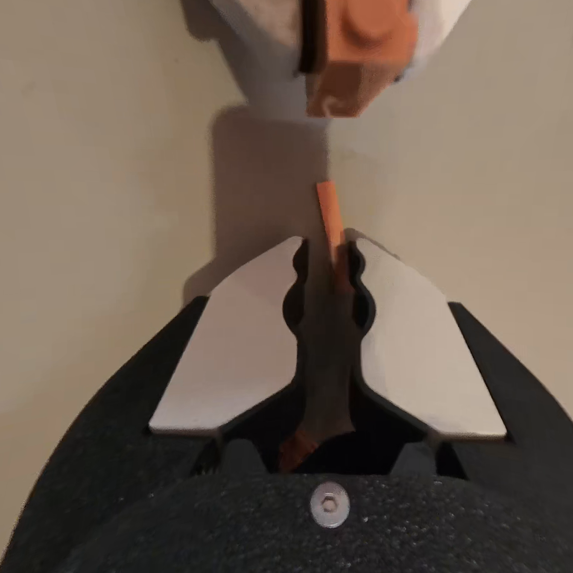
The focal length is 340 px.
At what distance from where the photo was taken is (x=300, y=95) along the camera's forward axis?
14.1 centimetres

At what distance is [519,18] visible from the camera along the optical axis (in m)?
0.132

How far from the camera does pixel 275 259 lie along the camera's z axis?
0.369ft

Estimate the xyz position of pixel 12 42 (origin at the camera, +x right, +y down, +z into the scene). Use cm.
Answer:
(-10.8, -9.8, 14.6)

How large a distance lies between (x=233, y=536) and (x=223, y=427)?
19mm

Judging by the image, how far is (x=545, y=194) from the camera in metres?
0.138

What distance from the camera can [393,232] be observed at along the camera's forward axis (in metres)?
0.145

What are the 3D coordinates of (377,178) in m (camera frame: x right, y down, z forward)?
(0.040, -0.048, 0.143)

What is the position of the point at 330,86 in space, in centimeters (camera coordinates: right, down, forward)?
(0.5, -2.3, 3.7)

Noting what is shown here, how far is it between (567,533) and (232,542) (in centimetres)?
4.9

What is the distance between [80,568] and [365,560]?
36 millimetres

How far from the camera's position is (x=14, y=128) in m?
0.149

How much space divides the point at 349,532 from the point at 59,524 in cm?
4.2

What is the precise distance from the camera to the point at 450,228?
14.3cm

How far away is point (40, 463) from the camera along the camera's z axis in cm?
16.1

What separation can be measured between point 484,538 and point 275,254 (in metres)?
0.088

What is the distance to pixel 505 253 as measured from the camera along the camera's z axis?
14.2cm
